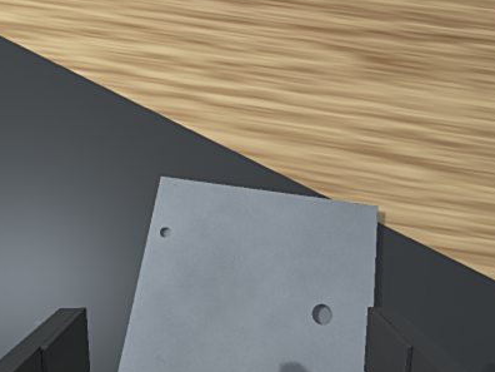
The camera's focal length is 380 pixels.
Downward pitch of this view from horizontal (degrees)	67 degrees
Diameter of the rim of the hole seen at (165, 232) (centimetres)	0.6 centimetres
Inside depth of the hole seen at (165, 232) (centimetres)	0.3 centimetres
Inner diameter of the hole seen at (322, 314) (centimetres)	1.1 centimetres
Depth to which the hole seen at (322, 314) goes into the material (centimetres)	0.6 centimetres
